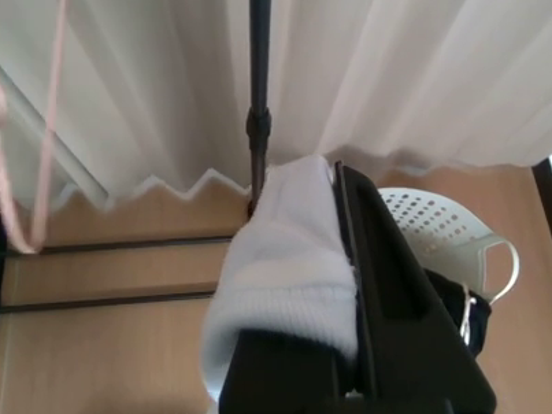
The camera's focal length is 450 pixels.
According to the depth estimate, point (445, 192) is 4.9 feet from the camera.
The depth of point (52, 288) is 4.3 feet.
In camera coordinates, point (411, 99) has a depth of 3.3 feet.
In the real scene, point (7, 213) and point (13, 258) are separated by 0.5 feet, point to point.
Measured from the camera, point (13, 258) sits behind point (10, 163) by 0.7 feet.
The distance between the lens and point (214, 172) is 4.7 feet.
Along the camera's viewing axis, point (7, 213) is 4.1 feet out.
